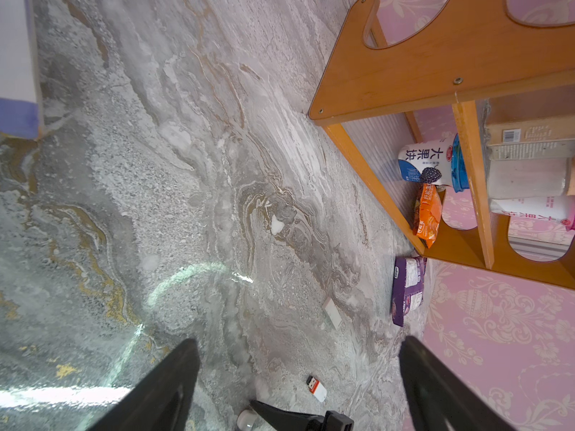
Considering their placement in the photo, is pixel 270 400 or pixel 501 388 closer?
pixel 270 400

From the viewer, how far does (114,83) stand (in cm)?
16.3

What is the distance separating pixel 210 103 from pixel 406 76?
17.6cm

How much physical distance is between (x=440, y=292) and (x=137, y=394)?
0.970 meters

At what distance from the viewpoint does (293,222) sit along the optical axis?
0.292 m

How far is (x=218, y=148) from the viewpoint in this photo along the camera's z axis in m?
0.218

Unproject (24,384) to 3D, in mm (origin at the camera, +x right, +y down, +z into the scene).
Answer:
(-154, 93, 151)

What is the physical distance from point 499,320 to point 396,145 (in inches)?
25.91

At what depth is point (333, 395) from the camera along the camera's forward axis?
1.309ft

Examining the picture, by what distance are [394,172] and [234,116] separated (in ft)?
1.083

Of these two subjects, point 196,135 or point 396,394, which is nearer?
point 196,135

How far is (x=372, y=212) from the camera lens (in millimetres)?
432

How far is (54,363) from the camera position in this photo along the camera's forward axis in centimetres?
15.9

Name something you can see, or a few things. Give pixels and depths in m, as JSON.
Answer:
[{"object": "usb drive", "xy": [317, 389], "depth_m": 0.349}]

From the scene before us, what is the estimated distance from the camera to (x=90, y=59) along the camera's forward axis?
0.154 meters

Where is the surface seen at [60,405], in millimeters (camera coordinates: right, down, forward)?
(-144, 114, 164)

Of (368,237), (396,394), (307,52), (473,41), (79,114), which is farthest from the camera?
(396,394)

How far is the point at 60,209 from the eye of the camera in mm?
153
